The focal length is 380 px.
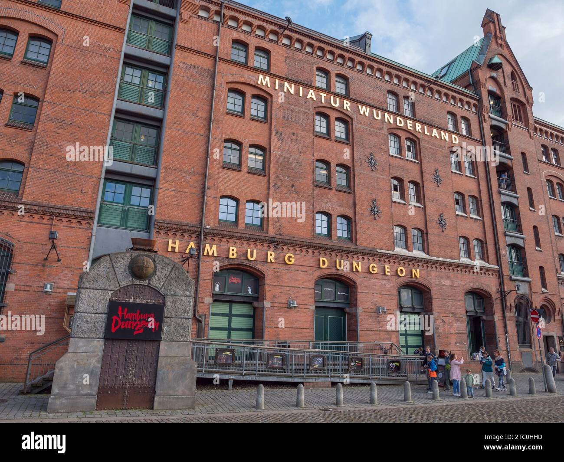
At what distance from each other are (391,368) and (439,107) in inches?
767

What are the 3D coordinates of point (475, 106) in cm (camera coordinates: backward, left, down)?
(-2895, -1495, -957)

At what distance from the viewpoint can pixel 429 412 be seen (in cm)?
1103

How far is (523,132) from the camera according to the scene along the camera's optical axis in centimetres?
3108

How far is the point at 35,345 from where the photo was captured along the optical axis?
13.5 m

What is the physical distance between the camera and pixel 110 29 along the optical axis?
58.7 feet

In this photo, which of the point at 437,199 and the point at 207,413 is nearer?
the point at 207,413

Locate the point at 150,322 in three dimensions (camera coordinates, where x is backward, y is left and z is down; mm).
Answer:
(-9922, 3482, 2409)

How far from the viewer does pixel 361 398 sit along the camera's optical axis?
1312 cm

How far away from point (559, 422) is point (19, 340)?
17.0 meters

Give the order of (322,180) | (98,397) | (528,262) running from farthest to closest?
(528,262)
(322,180)
(98,397)

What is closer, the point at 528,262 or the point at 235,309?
the point at 235,309

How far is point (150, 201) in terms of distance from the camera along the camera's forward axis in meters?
17.2

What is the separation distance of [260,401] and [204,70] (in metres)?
16.3

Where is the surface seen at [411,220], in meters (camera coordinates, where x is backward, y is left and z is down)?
(-23.34, -8.06, -0.65)

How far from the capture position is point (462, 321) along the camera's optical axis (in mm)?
23031

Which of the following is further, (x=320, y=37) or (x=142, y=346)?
(x=320, y=37)

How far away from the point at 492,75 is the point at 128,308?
1286 inches

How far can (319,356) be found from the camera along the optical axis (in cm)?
1526

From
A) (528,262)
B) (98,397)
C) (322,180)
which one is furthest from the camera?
(528,262)

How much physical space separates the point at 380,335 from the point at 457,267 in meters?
7.77

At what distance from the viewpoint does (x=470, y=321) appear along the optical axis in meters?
24.5

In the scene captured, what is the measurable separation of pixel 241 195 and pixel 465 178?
1727 centimetres
